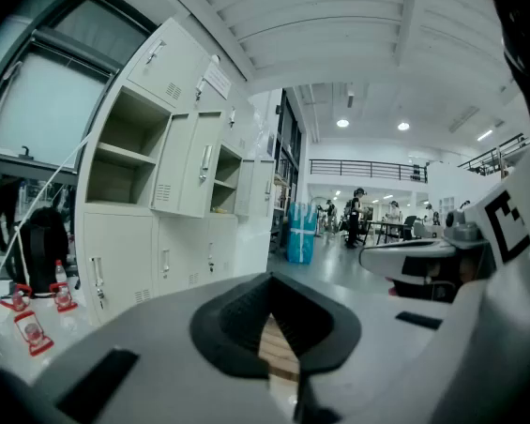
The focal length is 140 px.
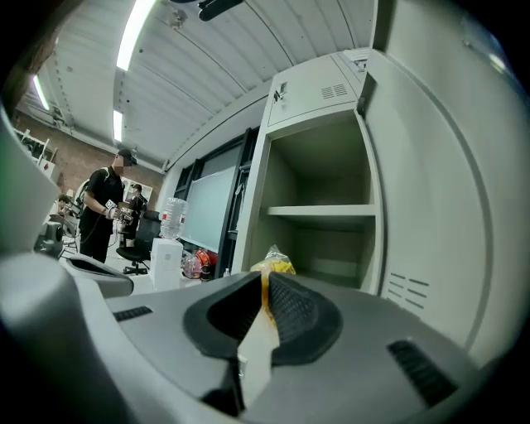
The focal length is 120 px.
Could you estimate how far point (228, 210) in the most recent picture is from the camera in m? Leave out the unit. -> 1.39
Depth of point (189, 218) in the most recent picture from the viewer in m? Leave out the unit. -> 2.24
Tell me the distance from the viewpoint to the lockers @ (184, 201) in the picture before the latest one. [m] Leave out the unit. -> 0.47
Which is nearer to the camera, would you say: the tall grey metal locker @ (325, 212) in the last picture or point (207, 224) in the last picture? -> tall grey metal locker @ (325, 212) in the last picture
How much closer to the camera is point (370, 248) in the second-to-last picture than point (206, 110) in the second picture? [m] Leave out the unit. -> 1.51
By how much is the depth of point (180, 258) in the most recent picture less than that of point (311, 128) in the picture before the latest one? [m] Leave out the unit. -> 4.20
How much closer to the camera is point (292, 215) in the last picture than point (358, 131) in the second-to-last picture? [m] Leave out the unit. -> 4.63
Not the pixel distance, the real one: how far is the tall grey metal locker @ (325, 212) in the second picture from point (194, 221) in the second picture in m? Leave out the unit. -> 2.32
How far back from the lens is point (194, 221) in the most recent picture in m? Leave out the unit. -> 2.08
